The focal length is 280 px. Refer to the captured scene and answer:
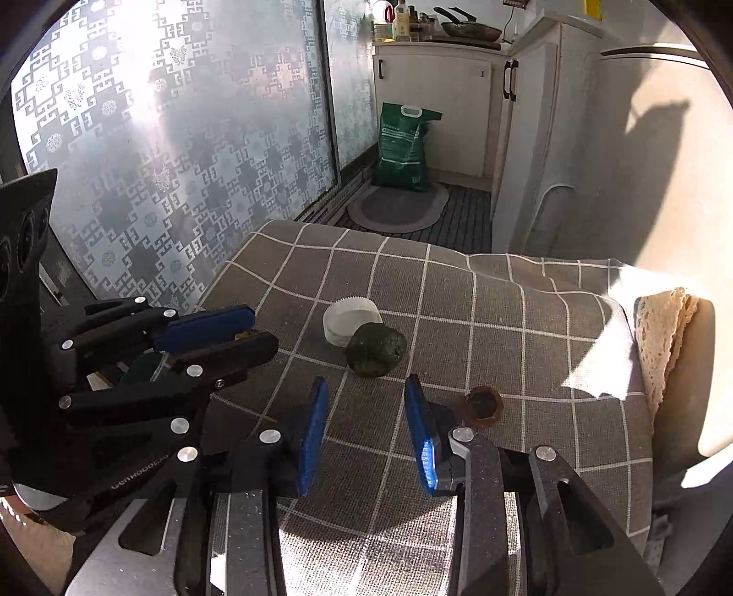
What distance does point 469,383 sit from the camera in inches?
5.42

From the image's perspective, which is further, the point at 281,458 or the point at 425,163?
the point at 425,163

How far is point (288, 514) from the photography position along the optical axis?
86 millimetres

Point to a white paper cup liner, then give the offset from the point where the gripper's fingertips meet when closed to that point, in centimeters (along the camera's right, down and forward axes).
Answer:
(351,317), offset (-0.9, -3.2, 1.3)

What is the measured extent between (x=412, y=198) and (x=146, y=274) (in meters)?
1.072

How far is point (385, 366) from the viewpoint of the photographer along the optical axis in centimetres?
13.5

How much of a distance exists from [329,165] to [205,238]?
596 millimetres

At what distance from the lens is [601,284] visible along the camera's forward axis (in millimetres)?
165

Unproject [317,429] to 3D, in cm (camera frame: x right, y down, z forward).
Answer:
(-1.6, 4.0, 8.7)

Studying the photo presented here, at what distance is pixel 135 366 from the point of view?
1.096 ft

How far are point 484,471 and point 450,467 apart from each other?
10mm

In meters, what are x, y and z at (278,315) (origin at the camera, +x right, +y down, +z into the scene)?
(-0.054, 0.004, 0.168)

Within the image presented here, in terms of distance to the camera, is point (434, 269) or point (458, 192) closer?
point (434, 269)

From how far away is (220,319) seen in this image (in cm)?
13.4

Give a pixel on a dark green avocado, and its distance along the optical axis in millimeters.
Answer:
(376, 350), 133 millimeters

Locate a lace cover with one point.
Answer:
(664, 330)

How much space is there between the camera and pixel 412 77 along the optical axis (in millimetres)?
919

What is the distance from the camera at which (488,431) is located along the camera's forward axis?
119mm

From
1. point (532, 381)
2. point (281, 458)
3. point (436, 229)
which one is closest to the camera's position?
point (281, 458)

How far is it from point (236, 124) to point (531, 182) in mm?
623
